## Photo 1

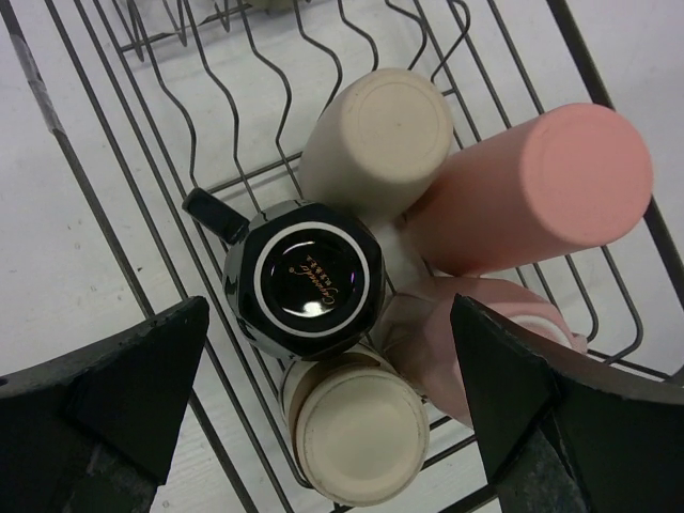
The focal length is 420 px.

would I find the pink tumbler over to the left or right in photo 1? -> Right.
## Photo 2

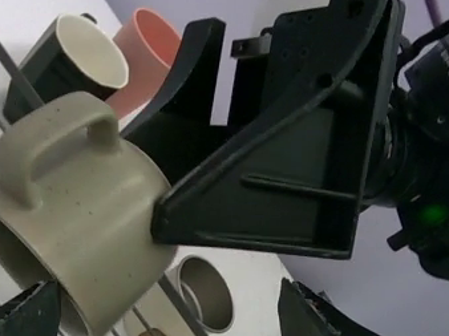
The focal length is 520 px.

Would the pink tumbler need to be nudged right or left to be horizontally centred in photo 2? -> Right.
